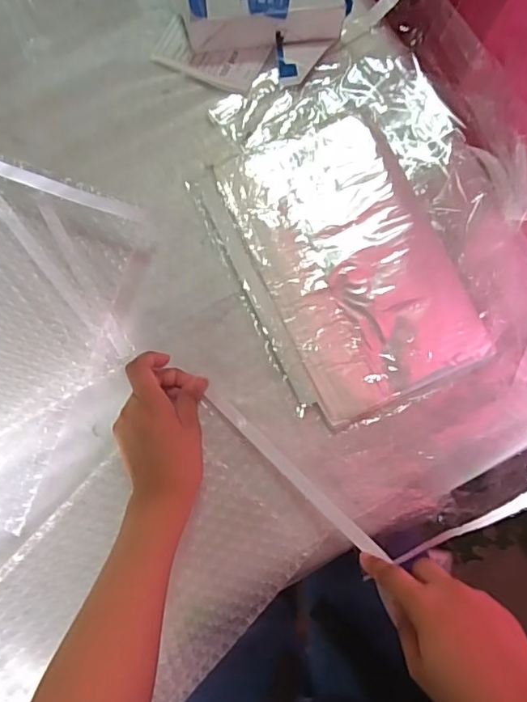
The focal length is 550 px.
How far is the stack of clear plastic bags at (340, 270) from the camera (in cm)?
51.1
